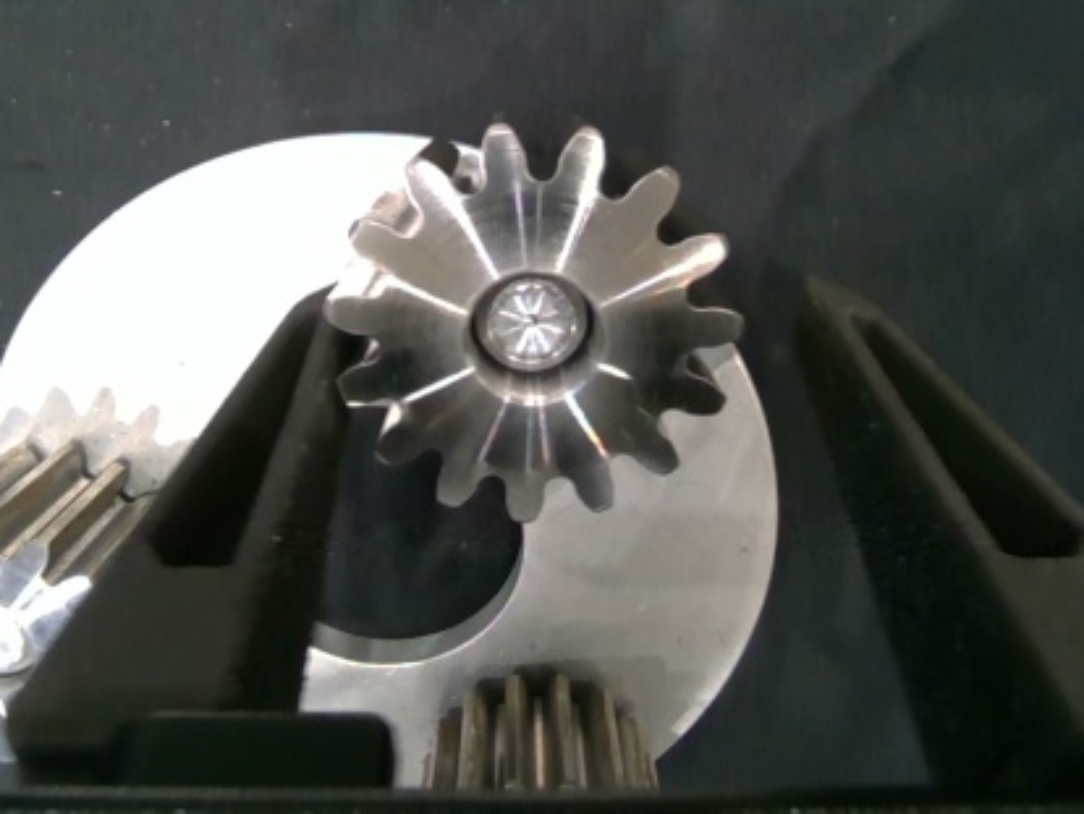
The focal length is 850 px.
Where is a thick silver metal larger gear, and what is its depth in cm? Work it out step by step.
Pixel: (514, 286)
Endpoints: (497, 126), (563, 478)
Apparent size = √((563 - 497)² + (478 - 126)²) = 358 px
True size ≈ 4.4 cm
Depth = focal length × true size / apparent size = 850 × 4.4 / 358 = 10.4 cm
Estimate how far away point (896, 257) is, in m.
0.137
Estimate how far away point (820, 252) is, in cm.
13.6
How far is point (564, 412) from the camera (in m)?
0.104
